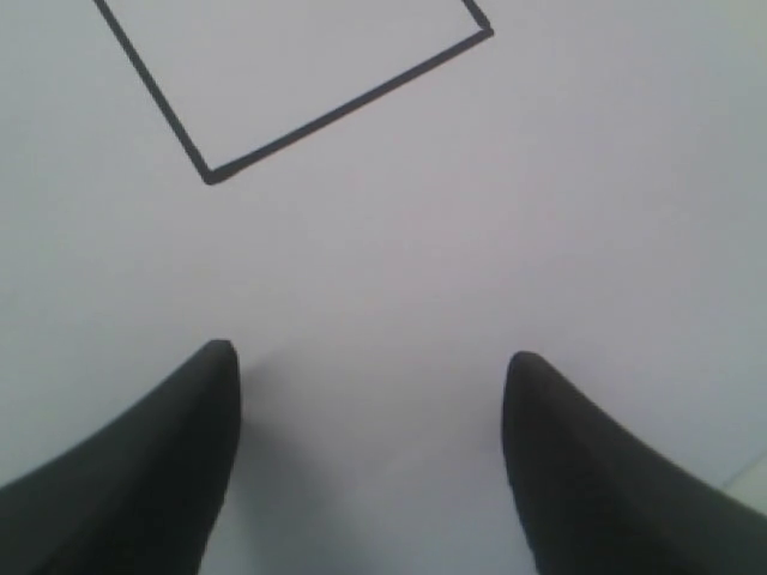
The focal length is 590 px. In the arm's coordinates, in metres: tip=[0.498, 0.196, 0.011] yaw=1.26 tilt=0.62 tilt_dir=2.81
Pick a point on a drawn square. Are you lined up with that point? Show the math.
Drawn square: pixel (246, 77)
Where the gripper would land if lowered straight down: (375, 419)
Gap right in the picture ~ -0.038 m
Gap up in the picture ~ 0.090 m
Picture right, in the arm's axes = (cos(yaw), sin(yaw)) = (cos(1.26), sin(1.26)) = (0.306, 0.952)
Picture up, in the arm's axes = (-sin(yaw), cos(yaw)) = (-0.952, 0.306)
Move = gap right * picture right + gap up * picture up = -0.038 * (0.306, 0.952) + 0.090 * (-0.952, 0.306) = (-0.097, -0.009) m
Target = tip + move = (0.498, 0.196) + (-0.097, -0.009) = (0.401, 0.187) m
Distance to move = sqrt((-0.097)**2 + (-0.009)**2) = 0.097 m
Lined up (within 0.02 m)? 0.097 >= 0.02, so no
